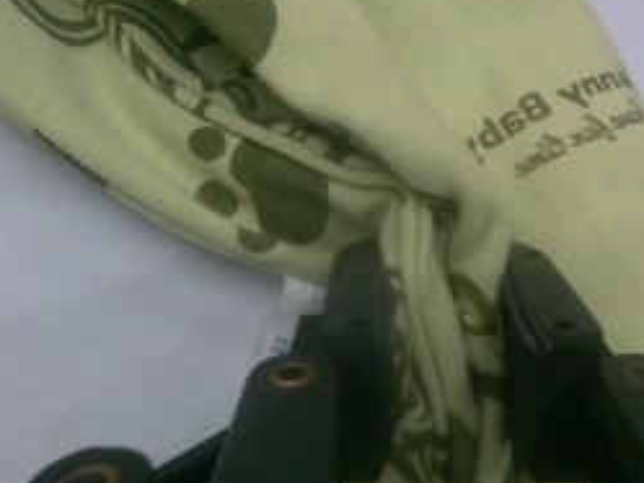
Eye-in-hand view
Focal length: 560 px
Need depth of the surface at (391, 450) from the camera. Tell me briefly.
7.8 cm.
Estimate the true distance between the surface at (107, 16) and the surface at (440, 368). Tell me briefly.
approx 7.3 cm
From the camera, how far is the surface at (24, 396)? Tell me briefly.
It's roughly 9.4 cm from the lens.
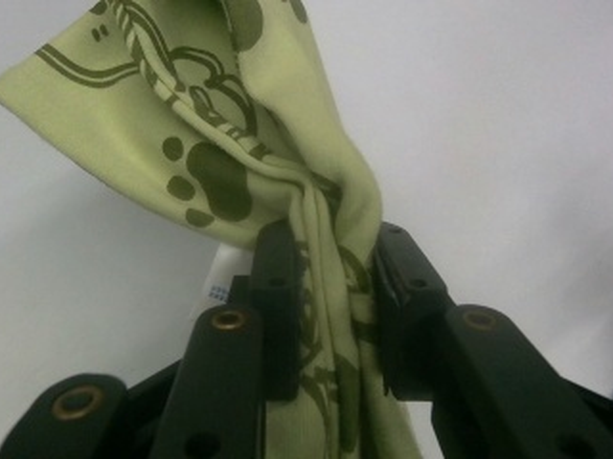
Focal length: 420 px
Need depth of the surface at (401, 387) from the camera. Tell me briefly.
8.0 cm.
Estimate the true distance between the surface at (35, 437) and the surface at (159, 88). Tell me briefly.
approx 7.0 cm
From the camera, how far is the surface at (159, 88)? Tell me briefly.
It's roughly 9.1 cm from the lens.
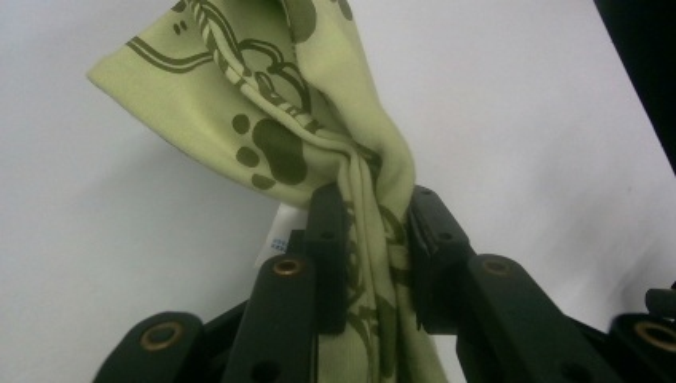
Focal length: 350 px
Need depth of the surface at (18, 110) from the camera. Tell me briefly.
16.2 cm.
Estimate the true distance between the surface at (18, 110) and the surface at (179, 165). Tell me briefly.
approx 7.3 cm
From the camera, how far is the surface at (179, 165)? Tell me briefly.
It's roughly 18.7 cm from the lens.
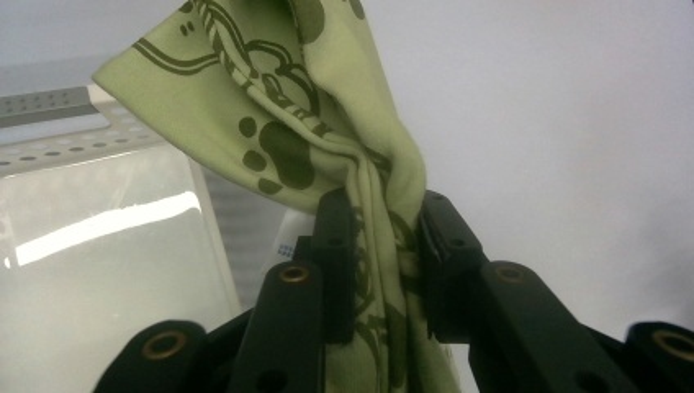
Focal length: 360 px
Need depth of the surface at (72, 293) from the camera. Tell me briefly.
24.8 cm.
Estimate the true distance between the surface at (210, 302) and the surface at (95, 287). Tell me briefly.
approx 7.9 cm
From the camera, how far is the surface at (95, 287)? Tell me briefly.
It's roughly 25.2 cm from the lens.
